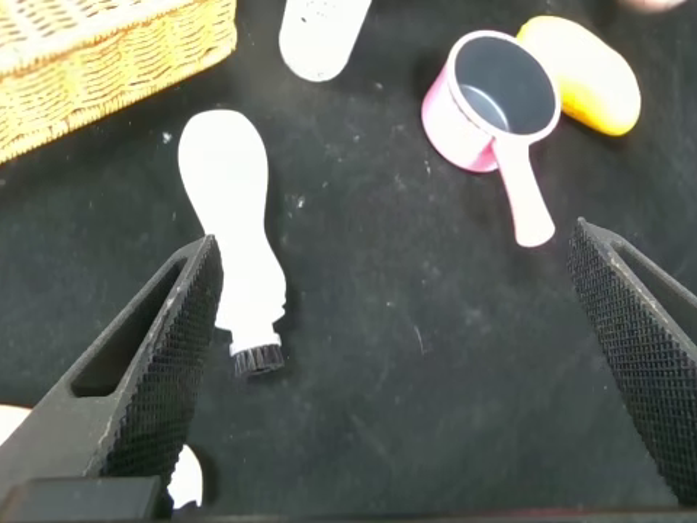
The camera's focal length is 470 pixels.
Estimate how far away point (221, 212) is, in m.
0.257
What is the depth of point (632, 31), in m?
0.473
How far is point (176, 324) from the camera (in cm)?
9.0
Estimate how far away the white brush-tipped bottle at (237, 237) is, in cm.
26.0
